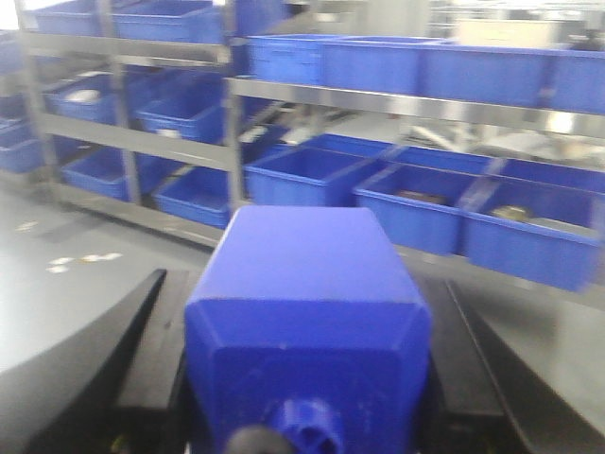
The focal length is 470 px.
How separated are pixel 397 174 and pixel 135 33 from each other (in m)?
1.278

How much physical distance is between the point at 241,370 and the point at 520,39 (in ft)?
5.032

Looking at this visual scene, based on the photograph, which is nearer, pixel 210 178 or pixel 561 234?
pixel 561 234

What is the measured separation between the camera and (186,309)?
0.081 m

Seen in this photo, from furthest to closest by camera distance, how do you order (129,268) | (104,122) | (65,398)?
1. (104,122)
2. (129,268)
3. (65,398)

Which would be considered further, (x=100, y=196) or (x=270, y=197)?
(x=100, y=196)

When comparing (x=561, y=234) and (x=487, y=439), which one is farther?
(x=561, y=234)

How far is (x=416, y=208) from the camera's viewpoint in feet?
4.905

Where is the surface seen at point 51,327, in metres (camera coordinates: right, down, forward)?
(-0.929, 0.467, 1.781)

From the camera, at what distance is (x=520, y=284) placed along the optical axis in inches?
55.11

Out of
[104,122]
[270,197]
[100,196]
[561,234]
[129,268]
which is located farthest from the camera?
[100,196]

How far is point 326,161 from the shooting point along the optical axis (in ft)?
7.133

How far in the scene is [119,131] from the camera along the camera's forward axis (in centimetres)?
228.3

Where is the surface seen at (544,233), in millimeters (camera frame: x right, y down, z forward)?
(689, 78, 1305)

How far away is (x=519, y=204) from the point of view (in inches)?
68.85

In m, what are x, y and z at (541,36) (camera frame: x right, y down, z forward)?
(0.685, -0.471, 1.313)

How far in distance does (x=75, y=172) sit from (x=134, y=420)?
9.307ft

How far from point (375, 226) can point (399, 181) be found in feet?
6.181

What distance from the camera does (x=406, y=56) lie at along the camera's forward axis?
1478 millimetres

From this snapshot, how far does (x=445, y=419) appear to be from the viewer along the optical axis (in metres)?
0.073

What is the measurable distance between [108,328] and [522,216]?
1.797 metres

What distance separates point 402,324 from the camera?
78mm

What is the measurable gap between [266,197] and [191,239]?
0.688 m
